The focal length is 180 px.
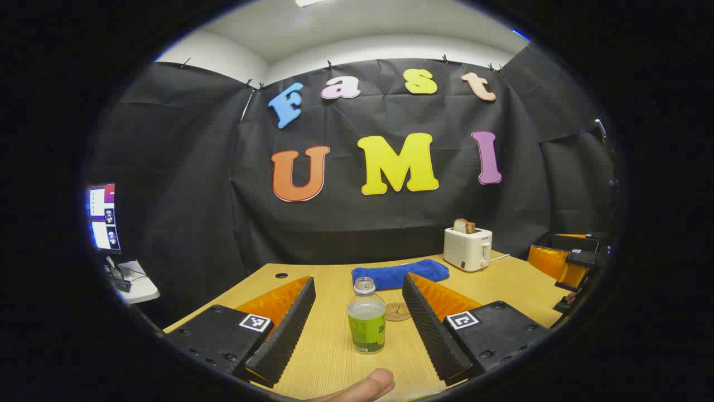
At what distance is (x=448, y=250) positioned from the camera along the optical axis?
62.3cm

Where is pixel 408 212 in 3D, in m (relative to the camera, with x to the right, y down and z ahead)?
(0.206, 0.042, 0.688)

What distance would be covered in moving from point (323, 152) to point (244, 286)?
69.0 cm

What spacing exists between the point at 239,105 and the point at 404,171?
1022mm

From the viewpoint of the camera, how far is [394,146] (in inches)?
27.35

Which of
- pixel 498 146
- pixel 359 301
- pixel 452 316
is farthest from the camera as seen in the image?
pixel 498 146

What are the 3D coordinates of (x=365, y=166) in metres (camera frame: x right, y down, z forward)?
(0.034, -0.171, 0.711)

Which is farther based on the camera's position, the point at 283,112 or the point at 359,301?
the point at 283,112

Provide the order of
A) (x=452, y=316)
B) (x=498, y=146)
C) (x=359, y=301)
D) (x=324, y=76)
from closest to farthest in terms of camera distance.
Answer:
(x=452, y=316) → (x=359, y=301) → (x=498, y=146) → (x=324, y=76)

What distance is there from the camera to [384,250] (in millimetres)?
708

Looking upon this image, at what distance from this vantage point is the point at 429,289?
11.3 centimetres

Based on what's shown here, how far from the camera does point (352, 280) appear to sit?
0.54m

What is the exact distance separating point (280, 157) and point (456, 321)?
87.0cm

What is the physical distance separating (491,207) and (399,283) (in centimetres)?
57.7

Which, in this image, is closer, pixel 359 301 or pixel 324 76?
pixel 359 301

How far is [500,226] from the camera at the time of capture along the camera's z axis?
61.5 cm

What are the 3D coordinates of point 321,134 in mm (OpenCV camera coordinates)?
(-164, -361, 754)

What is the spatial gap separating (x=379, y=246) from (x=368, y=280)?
517 mm

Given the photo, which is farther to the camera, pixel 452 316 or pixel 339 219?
pixel 339 219

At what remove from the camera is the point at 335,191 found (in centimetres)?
72.0

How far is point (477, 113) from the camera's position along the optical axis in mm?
642

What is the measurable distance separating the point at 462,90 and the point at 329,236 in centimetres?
111.8

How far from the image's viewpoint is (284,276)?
0.58 meters
